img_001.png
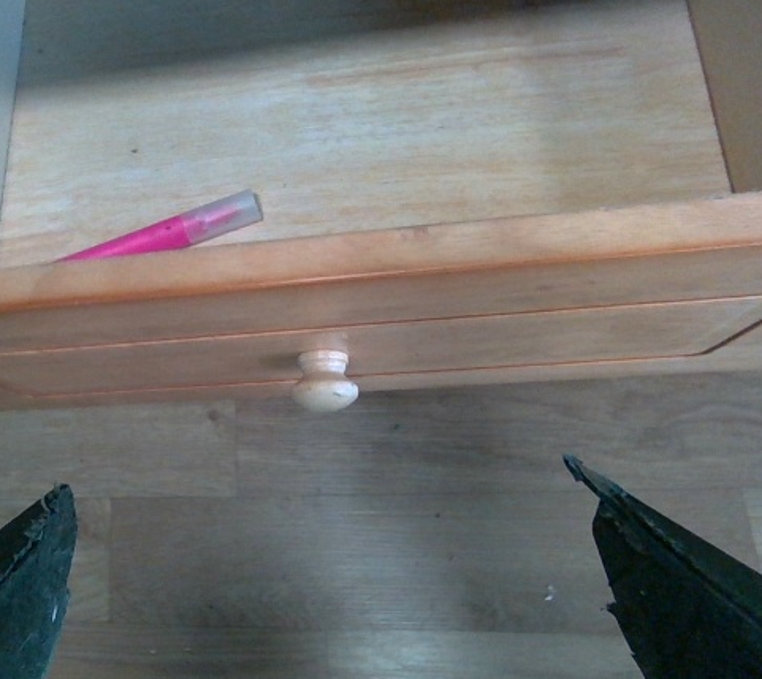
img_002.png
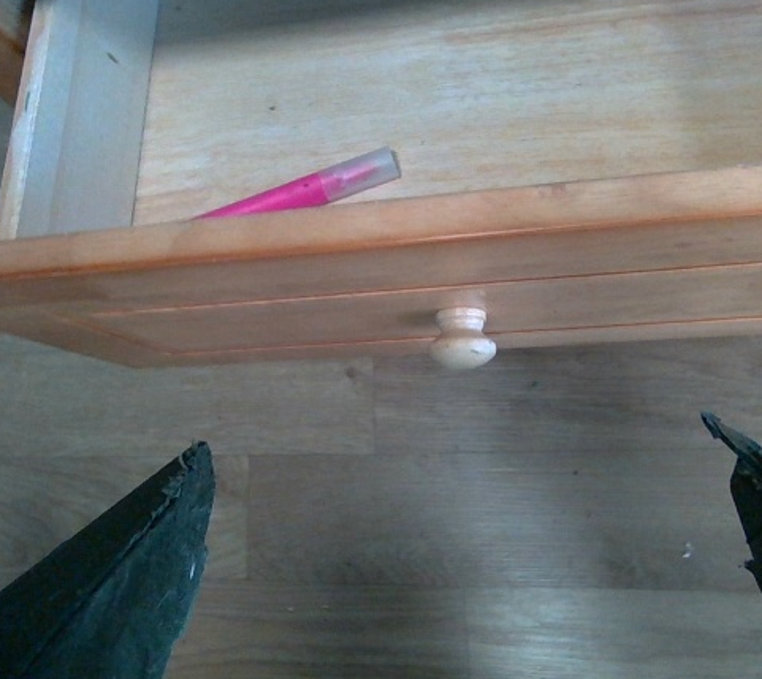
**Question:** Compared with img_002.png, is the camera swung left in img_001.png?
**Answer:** no

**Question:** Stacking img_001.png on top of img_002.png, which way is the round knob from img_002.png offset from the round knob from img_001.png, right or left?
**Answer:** right

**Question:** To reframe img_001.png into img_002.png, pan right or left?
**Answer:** left

